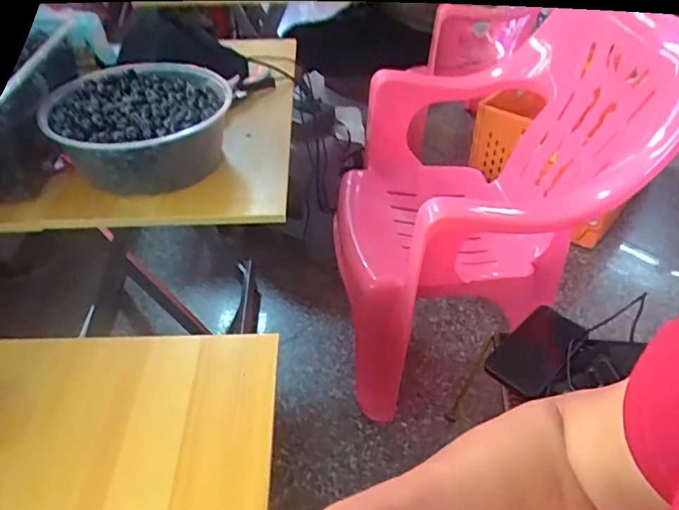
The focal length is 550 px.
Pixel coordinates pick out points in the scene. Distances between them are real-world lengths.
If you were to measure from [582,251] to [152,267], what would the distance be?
1.095m

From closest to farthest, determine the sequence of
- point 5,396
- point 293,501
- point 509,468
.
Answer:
1. point 509,468
2. point 5,396
3. point 293,501

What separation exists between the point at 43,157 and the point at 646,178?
0.792m

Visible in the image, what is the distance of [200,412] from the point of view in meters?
0.473

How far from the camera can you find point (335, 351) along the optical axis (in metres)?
1.186

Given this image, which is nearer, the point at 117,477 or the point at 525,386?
the point at 117,477

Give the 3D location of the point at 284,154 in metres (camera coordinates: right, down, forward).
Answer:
(-0.084, -0.153, 0.839)

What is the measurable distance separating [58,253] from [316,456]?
2.431 feet

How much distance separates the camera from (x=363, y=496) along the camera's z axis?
11.17 inches

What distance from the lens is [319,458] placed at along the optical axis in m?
1.000

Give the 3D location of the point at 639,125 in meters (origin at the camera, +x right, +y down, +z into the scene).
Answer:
(0.447, -0.192, 0.818)

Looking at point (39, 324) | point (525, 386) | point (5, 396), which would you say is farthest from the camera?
point (39, 324)

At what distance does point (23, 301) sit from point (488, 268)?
3.396 feet

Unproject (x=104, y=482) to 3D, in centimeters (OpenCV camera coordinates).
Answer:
(-18.0, 17.3, 42.0)

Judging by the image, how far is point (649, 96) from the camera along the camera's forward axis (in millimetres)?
782

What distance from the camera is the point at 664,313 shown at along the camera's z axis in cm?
122.6

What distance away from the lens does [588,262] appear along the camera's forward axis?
134.4cm

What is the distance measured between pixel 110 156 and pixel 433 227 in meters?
0.416

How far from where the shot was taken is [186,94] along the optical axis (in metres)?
0.778

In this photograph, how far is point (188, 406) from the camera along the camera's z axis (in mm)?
477

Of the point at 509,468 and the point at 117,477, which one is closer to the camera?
the point at 509,468

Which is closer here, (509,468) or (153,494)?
(509,468)

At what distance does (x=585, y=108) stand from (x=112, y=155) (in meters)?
0.722
